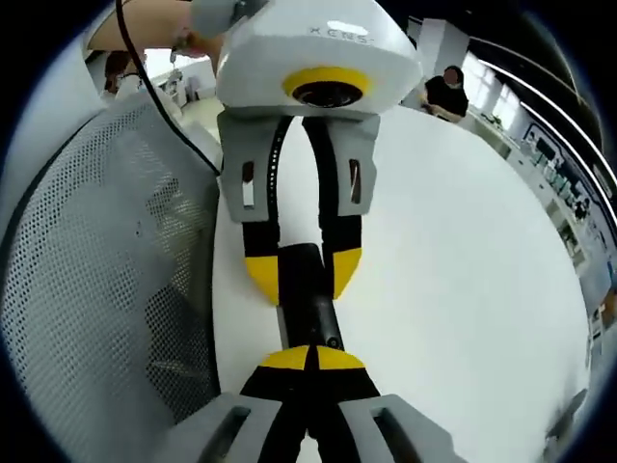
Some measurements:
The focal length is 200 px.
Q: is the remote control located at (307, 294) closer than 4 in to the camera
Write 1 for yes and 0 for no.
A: 0
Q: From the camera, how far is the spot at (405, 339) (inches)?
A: approx. 5.9 in
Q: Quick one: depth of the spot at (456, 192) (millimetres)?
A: approx. 288 mm
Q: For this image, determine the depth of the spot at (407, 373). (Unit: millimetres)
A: approx. 131 mm
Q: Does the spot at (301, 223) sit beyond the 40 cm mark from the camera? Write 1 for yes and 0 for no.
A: 0
